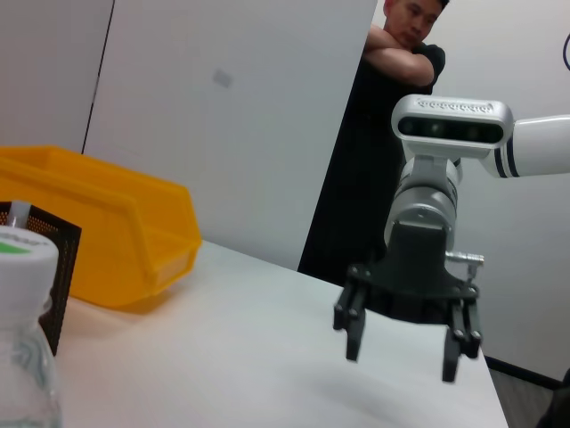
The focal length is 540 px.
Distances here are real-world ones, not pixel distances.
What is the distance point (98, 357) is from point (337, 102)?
1.794ft

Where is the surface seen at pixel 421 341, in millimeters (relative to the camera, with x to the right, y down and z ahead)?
(184, 162, 705)

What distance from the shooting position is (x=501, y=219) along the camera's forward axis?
2.535 meters

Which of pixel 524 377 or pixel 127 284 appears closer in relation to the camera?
pixel 127 284

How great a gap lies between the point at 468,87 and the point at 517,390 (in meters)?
1.443

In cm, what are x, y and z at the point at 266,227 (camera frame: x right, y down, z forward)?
(-2.0, 1.9, 89.4)

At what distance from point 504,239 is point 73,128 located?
86.43 inches

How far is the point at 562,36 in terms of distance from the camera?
7.781 feet

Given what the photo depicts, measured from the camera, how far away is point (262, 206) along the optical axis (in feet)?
2.916

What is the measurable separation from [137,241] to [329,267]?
1.337 m

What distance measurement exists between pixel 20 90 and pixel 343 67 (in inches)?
17.92

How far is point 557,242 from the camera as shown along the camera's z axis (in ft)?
8.292

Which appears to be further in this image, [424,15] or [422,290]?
[424,15]

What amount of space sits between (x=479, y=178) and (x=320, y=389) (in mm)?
2215

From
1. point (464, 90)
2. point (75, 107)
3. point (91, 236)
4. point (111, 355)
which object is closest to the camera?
point (111, 355)

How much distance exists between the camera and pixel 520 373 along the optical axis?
8.804ft

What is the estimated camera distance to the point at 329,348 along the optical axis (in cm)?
60.2

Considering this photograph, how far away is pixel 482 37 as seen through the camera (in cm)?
241.1

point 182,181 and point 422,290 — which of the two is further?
point 182,181

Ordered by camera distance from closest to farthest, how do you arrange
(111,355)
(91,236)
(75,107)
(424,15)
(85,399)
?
(85,399), (111,355), (91,236), (75,107), (424,15)

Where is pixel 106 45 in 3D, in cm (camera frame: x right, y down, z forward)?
(-27.3, -27.2, 86.8)

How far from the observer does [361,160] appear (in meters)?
1.745

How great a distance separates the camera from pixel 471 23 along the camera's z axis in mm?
2407
